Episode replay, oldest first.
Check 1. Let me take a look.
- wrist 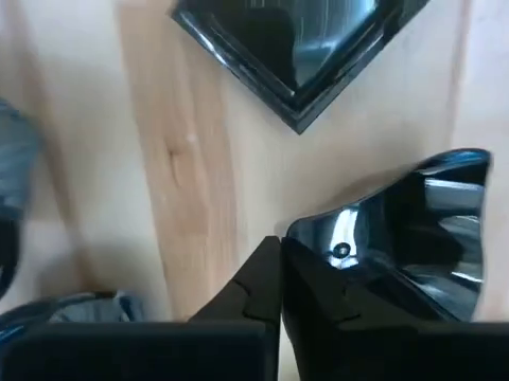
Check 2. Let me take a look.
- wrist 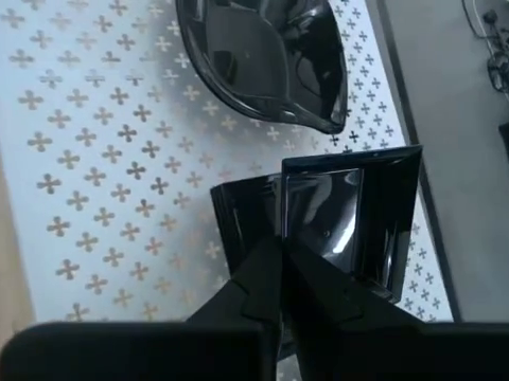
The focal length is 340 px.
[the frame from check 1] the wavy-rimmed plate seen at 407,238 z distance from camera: 5.3 in
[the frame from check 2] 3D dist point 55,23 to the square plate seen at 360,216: 5.5 in
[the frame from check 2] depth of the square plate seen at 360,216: 4.9 in
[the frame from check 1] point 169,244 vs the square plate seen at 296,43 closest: the square plate seen at 296,43
